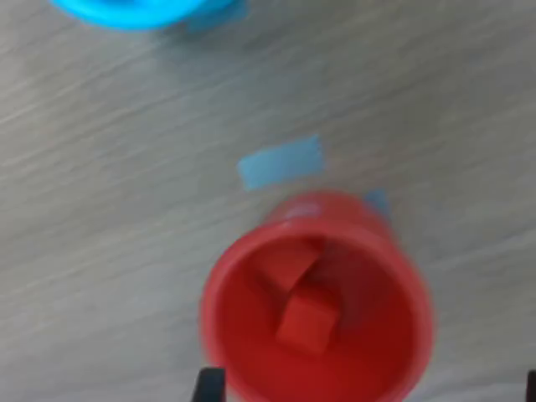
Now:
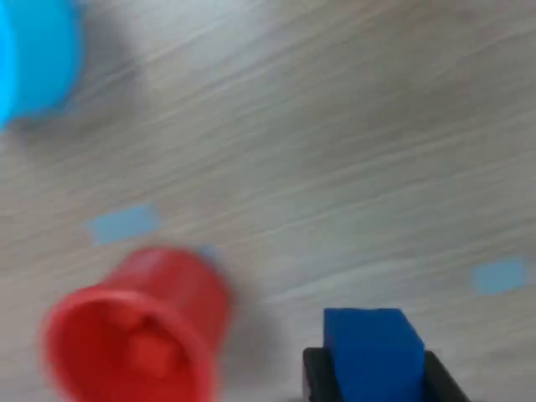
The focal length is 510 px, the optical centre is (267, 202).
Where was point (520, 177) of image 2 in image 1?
out of view
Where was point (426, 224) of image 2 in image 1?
out of view
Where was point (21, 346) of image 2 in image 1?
[133, 314]
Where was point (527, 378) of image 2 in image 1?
out of view
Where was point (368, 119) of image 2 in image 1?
out of view
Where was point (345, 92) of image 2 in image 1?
out of view
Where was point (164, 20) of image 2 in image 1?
out of view
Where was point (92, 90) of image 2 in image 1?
out of view
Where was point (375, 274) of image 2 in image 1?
out of view
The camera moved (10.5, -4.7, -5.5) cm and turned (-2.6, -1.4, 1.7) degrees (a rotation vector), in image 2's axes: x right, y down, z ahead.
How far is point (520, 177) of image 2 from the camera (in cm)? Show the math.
Match in image 1: out of view, so can't triangulate
Depth ≈ 26.6 cm
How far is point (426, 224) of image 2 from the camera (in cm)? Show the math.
Match in image 1: out of view, so can't triangulate
Depth ≈ 28.4 cm
